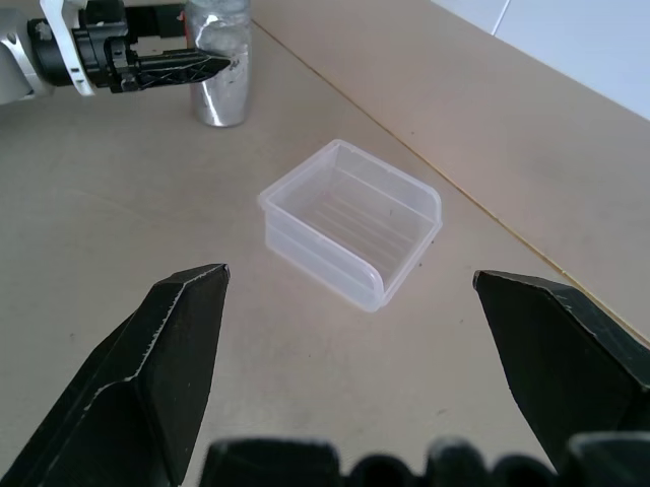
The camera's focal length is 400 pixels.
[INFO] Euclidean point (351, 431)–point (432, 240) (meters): 0.168
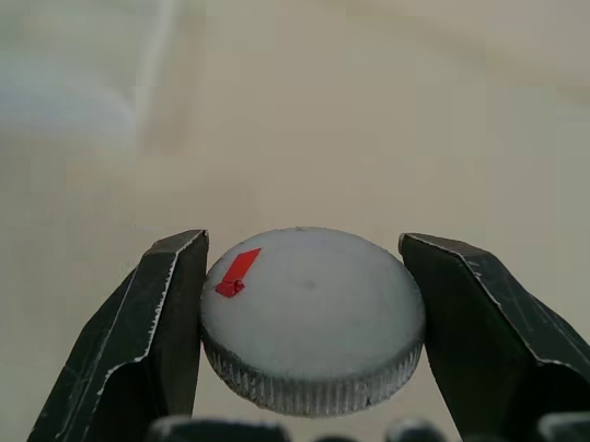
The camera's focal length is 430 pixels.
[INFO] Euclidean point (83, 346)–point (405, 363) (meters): 0.053
